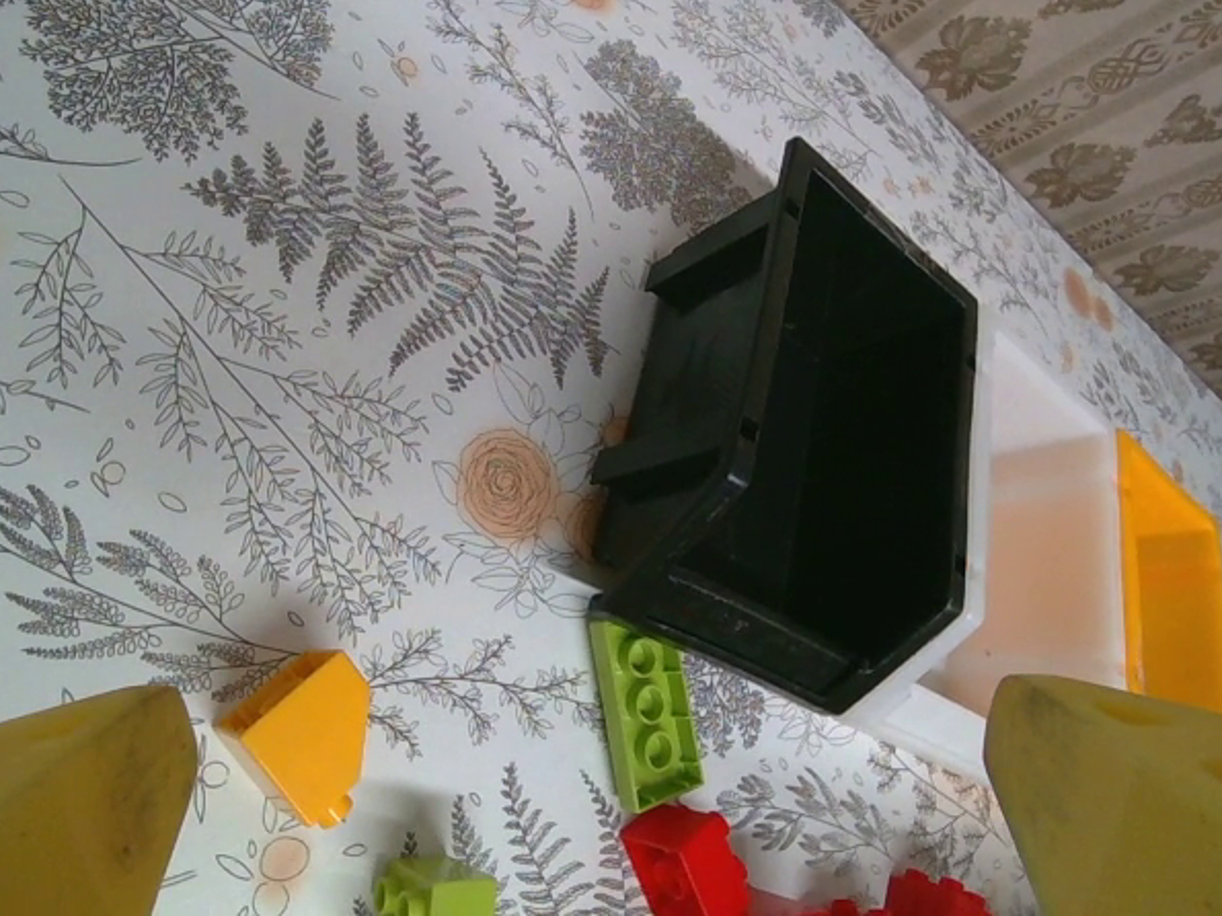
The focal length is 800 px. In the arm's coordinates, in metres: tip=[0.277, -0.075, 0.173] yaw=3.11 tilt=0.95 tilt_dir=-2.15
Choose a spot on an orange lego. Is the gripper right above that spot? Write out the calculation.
Orange lego: pixel (294, 732)
Where the gripper would land: (275, 700)
Error right in the picture ≈ 0.005 m
Error up in the picture ≈ -0.007 m
Picture right, in the arm's axes = (cos(yaw), sin(yaw)) = (cos(3.11), sin(3.11)) = (-1.000, 0.032)
Picture up, in the arm's axes = (-sin(yaw), cos(yaw)) = (-0.032, -1.000)
Move = error right × picture right + error up × picture up = 0.005 × (-1.000, 0.032) + (-0.007) × (-0.032, -1.000) = (-0.005, 0.007) m
New position = tip + move = (0.277, -0.075) + (-0.005, 0.007) = (0.272, -0.068) m
Distance to move = √((-0.005)² + 0.007²) = 0.009 m
Lined up (within 0.02 m)? 0.009 < 0.02, so yes
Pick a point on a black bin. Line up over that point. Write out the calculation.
Black bin: pixel (783, 526)
Where the gripper would land: (275, 700)
Error right in the picture ≈ 0.219 m
Error up in the picture ≈ 0.068 m
Picture right, in the arm's axes = (cos(yaw), sin(yaw)) = (cos(3.11), sin(3.11)) = (-1.000, 0.032)
Picture up, in the arm's axes = (-sin(yaw), cos(yaw)) = (-0.032, -1.000)
Move = error right × picture right + error up × picture up = 0.219 × (-1.000, 0.032) + 0.068 × (-0.032, -1.000) = (-0.221, -0.061) m
New position = tip + move = (0.277, -0.075) + (-0.221, -0.061) = (0.056, -0.136) m
Distance to move = √((-0.221)² + (-0.061)²) = 0.229 m
Lined up already (within 0.02 m)? 0.229 ≥ 0.02, so no
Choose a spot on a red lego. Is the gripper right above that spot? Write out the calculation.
Red lego: pixel (686, 869)
Where the gripper would land: (275, 700)
Error right in the picture ≈ 0.132 m
Error up in the picture ≈ -0.053 m
Picture right, in the arm's axes = (cos(yaw), sin(yaw)) = (cos(3.11), sin(3.11)) = (-1.000, 0.032)
Picture up, in the arm's axes = (-sin(yaw), cos(yaw)) = (-0.032, -1.000)
Move = error right × picture right + error up × picture up = 0.132 × (-1.000, 0.032) + (-0.053) × (-0.032, -1.000) = (-0.130, 0.057) m
New position = tip + move = (0.277, -0.075) + (-0.130, 0.057) = (0.147, -0.018) m
Distance to move = √((-0.130)² + 0.057²) = 0.142 m
Lined up (within 0.02 m)? 0.142 ≥ 0.02, so no
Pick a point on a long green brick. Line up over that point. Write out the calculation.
Long green brick: pixel (637, 668)
Where the gripper would land: (275, 700)
Error right in the picture ≈ 0.133 m
Error up in the picture ≈ 0.008 m
Picture right, in the arm's axes = (cos(yaw), sin(yaw)) = (cos(3.11), sin(3.11)) = (-1.000, 0.032)
Picture up, in the arm's axes = (-sin(yaw), cos(yaw)) = (-0.032, -1.000)
Move = error right × picture right + error up × picture up = 0.133 × (-1.000, 0.032) + 0.008 × (-0.032, -1.000) = (-0.133, -0.004) m
New position = tip + move = (0.277, -0.075) + (-0.133, -0.004) = (0.144, -0.079) m
Distance to move = √((-0.133)² + (-0.004)²) = 0.133 m
Lined up already (within 0.02 m)? 0.133 ≥ 0.02, so no
